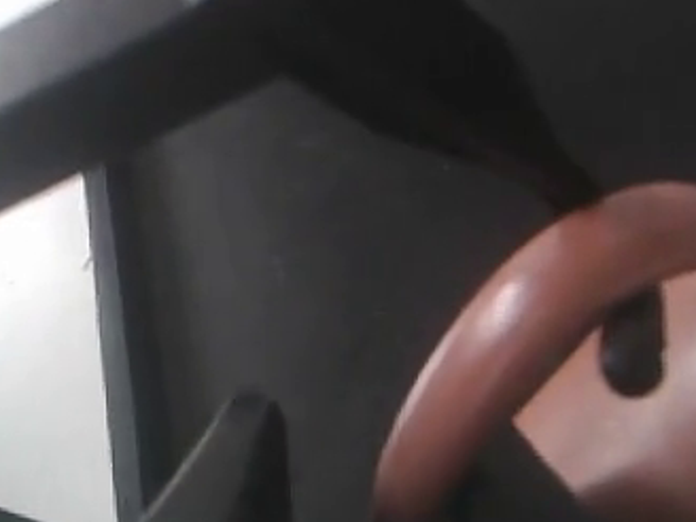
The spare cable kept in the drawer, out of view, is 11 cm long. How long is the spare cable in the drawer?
11 cm
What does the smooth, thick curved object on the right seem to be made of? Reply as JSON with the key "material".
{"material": "ceramic or plastic"}
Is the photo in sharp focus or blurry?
Blurry
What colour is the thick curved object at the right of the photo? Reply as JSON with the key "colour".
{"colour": "reddish-brown"}
Estimate the depth separation of the surface at 376,166 relative to the black crossbar at 85,96.
About 7.0 inches.
